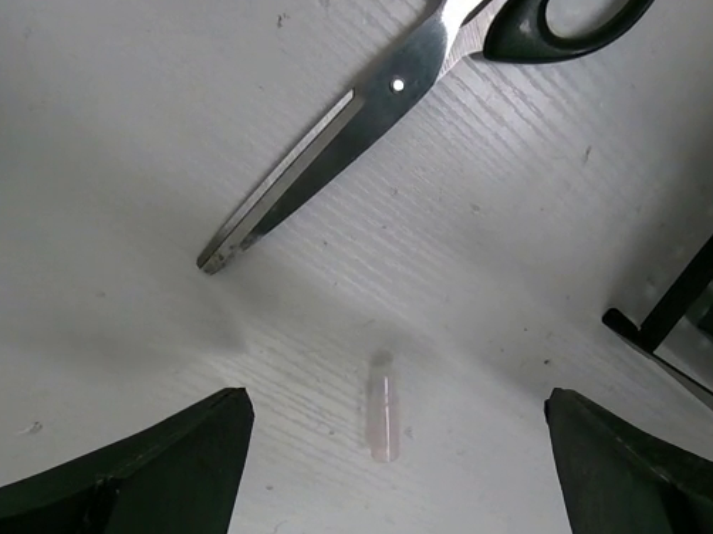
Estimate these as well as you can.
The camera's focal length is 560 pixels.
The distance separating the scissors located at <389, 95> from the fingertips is 8.0 cm.
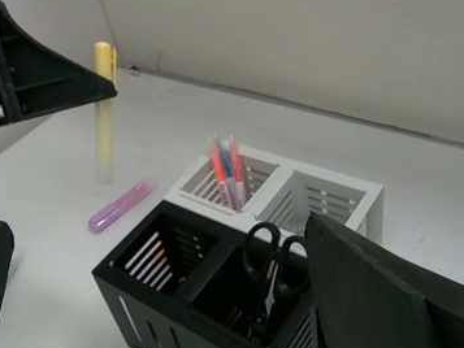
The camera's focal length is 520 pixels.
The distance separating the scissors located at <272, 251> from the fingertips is 28.4 cm.
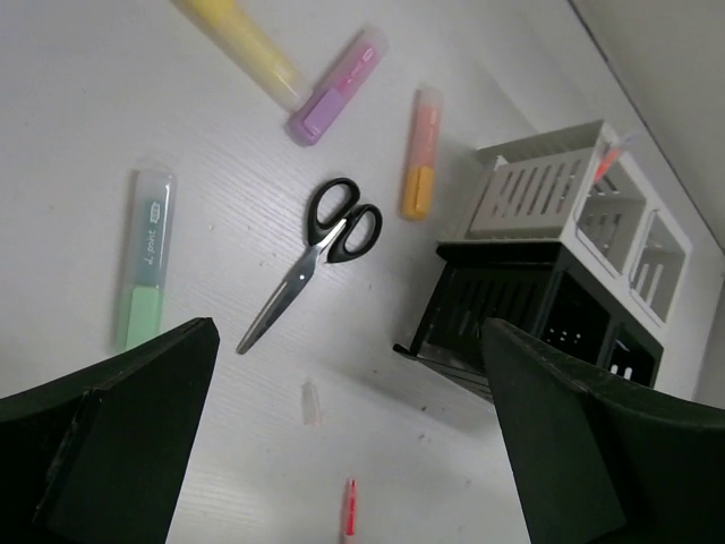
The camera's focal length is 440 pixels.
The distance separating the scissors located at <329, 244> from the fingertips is 20.6 cm.
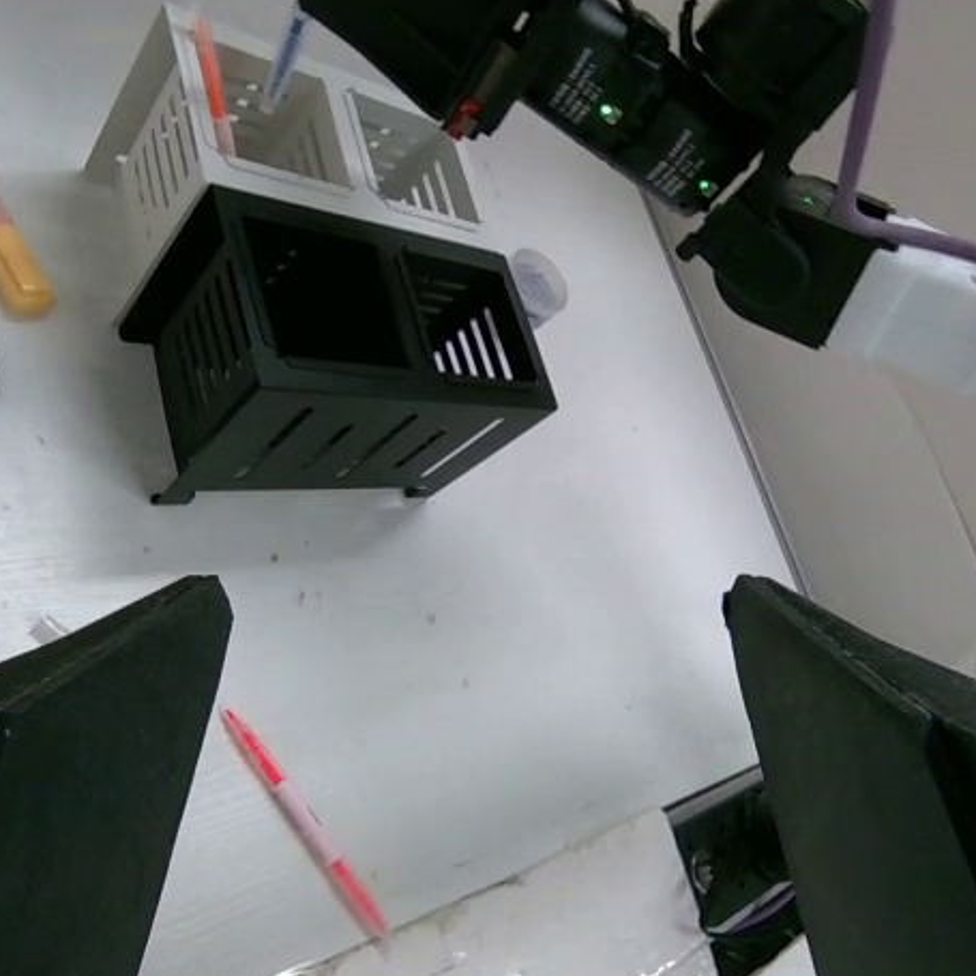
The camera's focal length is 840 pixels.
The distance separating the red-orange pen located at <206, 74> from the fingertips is 36.9 cm.
